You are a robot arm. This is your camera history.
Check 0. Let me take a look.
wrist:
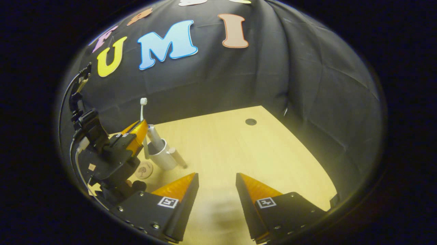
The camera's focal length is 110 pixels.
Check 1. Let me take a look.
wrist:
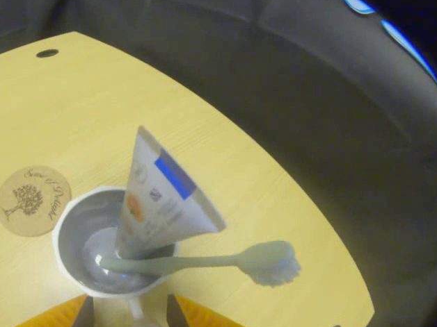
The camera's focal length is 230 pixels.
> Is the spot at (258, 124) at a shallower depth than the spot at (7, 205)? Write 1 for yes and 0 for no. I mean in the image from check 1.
0
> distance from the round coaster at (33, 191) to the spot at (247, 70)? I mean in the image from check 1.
It's about 15 inches.
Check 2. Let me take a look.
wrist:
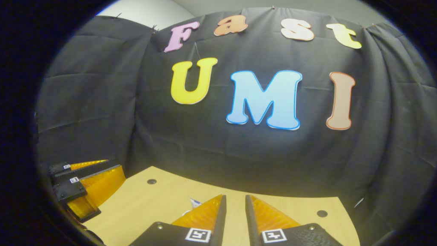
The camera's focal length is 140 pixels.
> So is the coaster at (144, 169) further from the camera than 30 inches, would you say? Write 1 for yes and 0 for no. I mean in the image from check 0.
0
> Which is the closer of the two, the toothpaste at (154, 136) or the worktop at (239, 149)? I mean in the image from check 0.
That's the toothpaste.
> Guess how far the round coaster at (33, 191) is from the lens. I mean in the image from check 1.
Roughly 7 inches.
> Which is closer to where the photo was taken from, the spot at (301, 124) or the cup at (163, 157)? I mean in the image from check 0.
The cup at (163, 157) is in front.
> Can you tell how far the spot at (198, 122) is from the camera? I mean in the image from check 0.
The spot at (198, 122) sits about 20 inches away.
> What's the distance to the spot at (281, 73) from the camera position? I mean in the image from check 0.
Close to 19 inches.
